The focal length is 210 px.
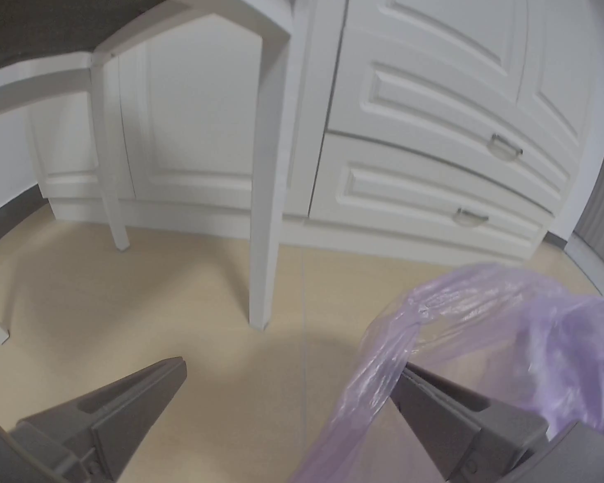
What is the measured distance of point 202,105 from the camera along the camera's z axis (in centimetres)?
32.4

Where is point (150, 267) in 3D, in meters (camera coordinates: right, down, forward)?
(-0.305, 0.050, 0.366)

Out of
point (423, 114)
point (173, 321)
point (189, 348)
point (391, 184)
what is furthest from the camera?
point (391, 184)

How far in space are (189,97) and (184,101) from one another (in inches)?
0.49

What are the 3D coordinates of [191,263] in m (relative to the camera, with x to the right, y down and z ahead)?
(-0.225, 0.044, 0.400)

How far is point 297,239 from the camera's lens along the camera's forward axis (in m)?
0.504

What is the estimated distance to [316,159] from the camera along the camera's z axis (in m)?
0.391

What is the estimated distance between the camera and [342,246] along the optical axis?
1.694 ft

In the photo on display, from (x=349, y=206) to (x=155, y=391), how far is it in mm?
440

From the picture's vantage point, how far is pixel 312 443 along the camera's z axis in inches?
7.35

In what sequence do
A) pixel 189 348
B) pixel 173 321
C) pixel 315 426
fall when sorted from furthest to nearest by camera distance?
pixel 173 321
pixel 189 348
pixel 315 426

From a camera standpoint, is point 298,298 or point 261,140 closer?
point 261,140

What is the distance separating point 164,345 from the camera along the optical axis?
0.249 metres

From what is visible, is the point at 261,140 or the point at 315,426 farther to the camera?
the point at 315,426

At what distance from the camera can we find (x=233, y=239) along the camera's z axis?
492 millimetres

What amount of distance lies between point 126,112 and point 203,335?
1.480ft

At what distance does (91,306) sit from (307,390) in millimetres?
388

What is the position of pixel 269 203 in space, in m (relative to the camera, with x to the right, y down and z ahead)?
(-0.030, -0.036, 0.200)

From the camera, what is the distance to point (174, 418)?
0.568 ft

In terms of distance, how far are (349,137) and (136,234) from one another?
528 millimetres

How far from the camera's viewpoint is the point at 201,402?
20.0 centimetres

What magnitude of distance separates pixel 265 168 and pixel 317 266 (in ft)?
1.025

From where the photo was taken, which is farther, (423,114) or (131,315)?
(423,114)
